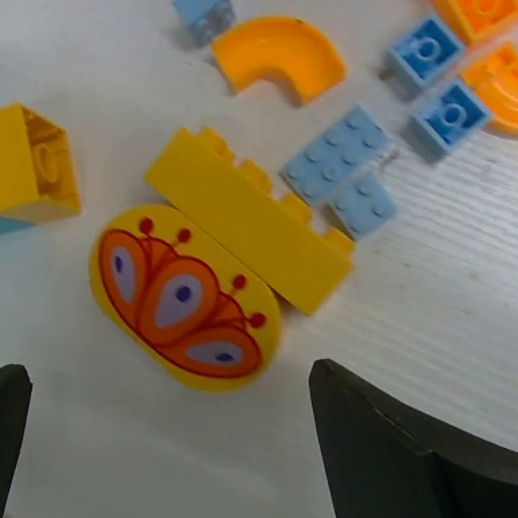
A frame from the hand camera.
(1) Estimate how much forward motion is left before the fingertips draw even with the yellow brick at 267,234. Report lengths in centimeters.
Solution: 2.9 centimeters or so.
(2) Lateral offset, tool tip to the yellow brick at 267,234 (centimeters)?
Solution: Maybe 2.8 centimeters right.
